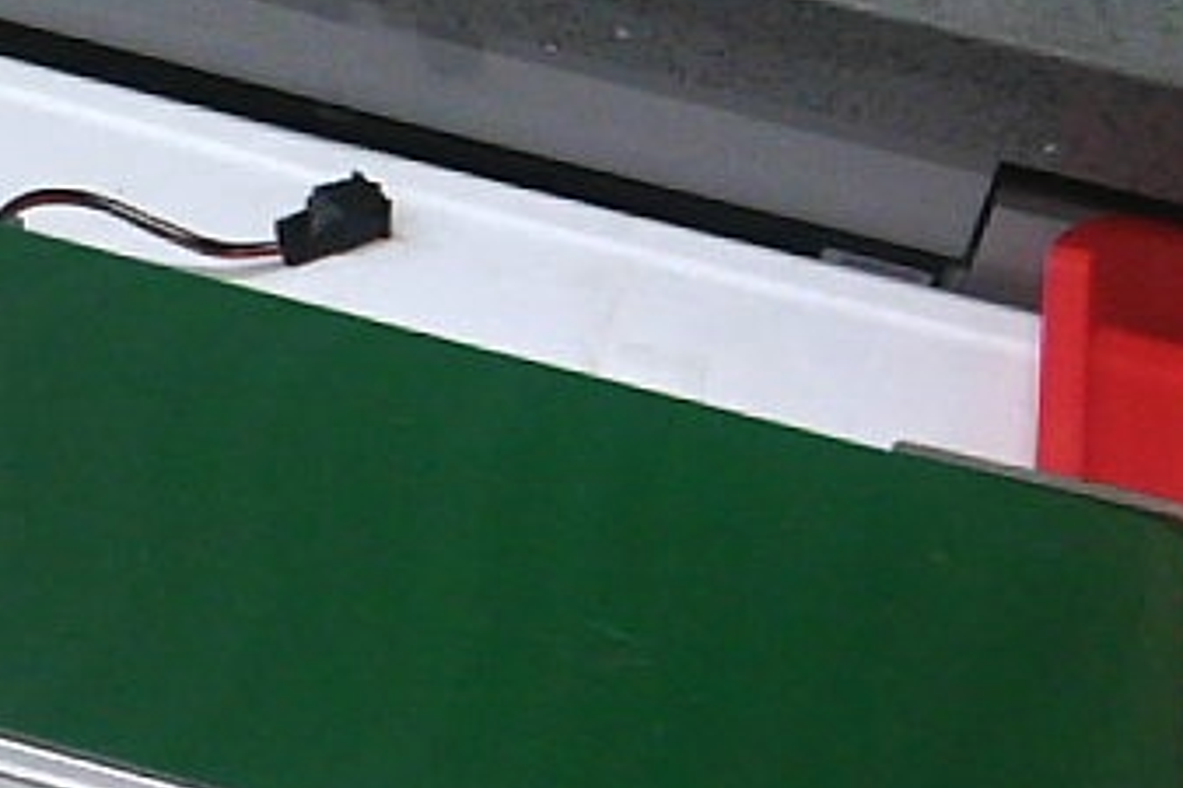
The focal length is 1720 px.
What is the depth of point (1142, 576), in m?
0.406
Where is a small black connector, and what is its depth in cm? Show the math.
Position in the image: (341, 215)
Edges: (278, 236), (387, 199)
Apparent size = √((387 − 278)² + (236 − 199)²) = 115 px
Real size ≈ 3.8 cm
Distance from the camera = focal length × real size ÷ apparent size = 1720 × 3.8 ÷ 115 = 56.8 cm
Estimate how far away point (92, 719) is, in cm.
34.4
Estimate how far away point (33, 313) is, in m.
0.423
